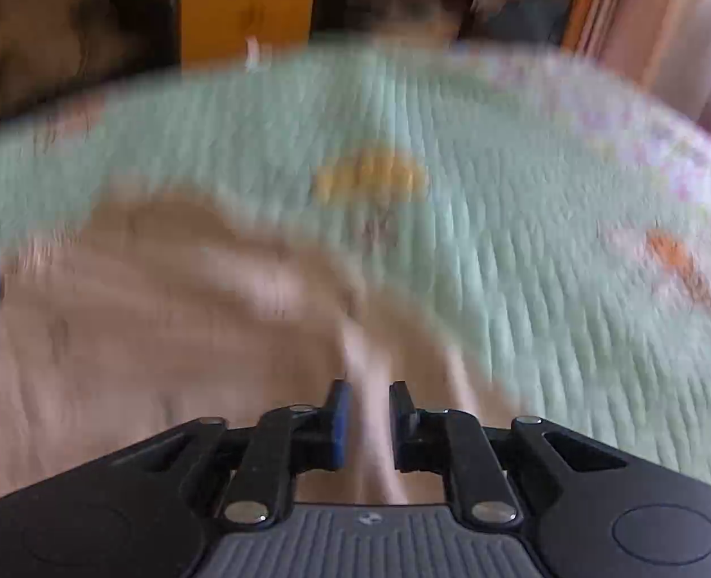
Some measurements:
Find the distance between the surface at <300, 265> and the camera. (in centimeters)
~25.0 centimeters.

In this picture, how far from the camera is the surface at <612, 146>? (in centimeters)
~53.6 centimeters.

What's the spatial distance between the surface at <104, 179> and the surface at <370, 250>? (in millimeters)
~226 millimeters.

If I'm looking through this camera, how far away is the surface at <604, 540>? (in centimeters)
~4.5 centimeters.

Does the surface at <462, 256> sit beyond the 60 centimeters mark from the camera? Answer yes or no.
No.

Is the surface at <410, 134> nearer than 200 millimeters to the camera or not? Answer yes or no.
No.

